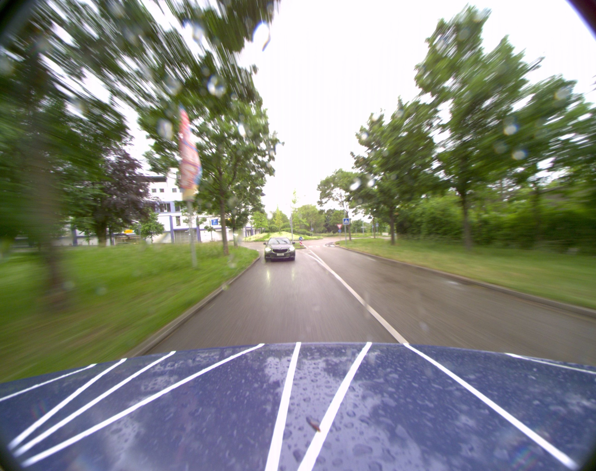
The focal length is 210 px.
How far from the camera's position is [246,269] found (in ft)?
31.8

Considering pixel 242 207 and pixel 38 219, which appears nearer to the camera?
pixel 38 219

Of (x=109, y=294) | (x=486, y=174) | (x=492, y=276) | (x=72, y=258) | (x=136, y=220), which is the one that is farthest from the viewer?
(x=136, y=220)

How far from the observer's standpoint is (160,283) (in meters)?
6.86

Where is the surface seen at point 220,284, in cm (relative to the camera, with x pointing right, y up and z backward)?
(-244, -144, -648)

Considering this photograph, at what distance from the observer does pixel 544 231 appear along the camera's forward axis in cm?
1341

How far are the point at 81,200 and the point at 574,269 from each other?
3328 centimetres

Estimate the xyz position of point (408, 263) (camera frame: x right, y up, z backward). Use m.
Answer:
(4.92, -1.17, -9.46)

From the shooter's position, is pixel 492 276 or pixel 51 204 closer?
pixel 51 204

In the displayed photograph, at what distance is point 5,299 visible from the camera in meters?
4.78

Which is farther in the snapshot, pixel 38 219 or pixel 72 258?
pixel 72 258

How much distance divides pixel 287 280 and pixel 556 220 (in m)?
16.4

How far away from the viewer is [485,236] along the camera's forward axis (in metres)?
16.8

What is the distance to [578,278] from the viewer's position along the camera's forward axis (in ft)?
16.9

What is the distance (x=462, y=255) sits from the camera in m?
10.2

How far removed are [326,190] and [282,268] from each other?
2355cm

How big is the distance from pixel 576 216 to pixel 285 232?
38.4 meters

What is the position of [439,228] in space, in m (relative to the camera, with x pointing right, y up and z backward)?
(13.71, 0.90, -20.53)

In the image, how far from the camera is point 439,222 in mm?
19802

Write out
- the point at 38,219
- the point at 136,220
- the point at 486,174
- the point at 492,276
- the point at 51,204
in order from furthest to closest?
the point at 136,220
the point at 486,174
the point at 492,276
the point at 51,204
the point at 38,219

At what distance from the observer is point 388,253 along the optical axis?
13086mm

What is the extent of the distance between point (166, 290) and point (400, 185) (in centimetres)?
1207

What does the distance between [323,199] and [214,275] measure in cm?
2701
